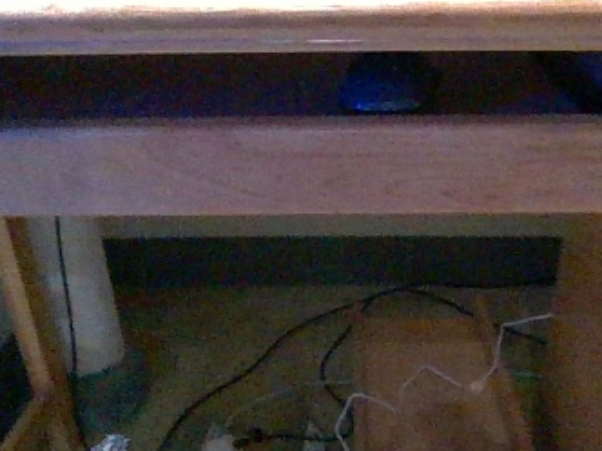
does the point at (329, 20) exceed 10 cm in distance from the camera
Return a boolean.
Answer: True
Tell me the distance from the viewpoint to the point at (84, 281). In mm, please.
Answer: About 1188 mm.
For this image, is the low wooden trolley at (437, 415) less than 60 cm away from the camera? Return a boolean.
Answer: False
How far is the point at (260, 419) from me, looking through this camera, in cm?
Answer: About 124 cm.
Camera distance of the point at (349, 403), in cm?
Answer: About 121 cm.
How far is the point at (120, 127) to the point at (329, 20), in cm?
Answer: About 12 cm.
